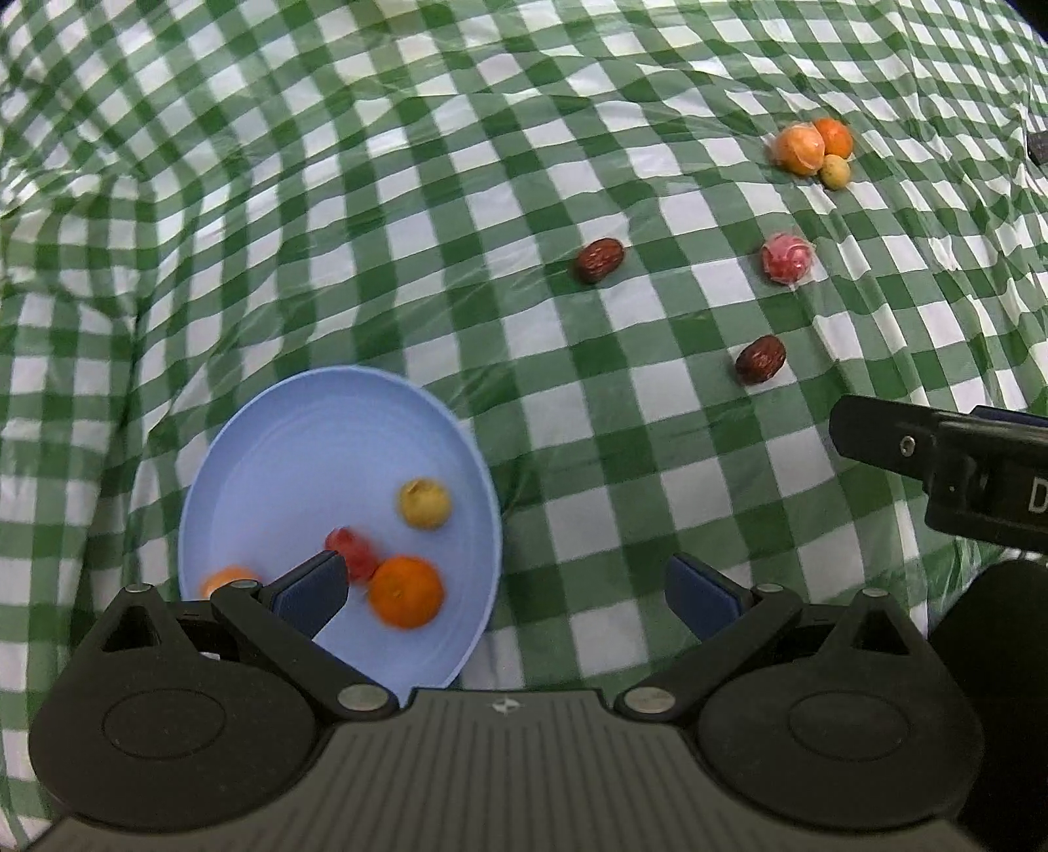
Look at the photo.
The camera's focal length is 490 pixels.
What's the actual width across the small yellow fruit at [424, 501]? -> 2.7 centimetres.
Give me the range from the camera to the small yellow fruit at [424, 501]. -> 23.7 centimetres.
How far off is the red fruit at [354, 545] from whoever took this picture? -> 22.8 centimetres.
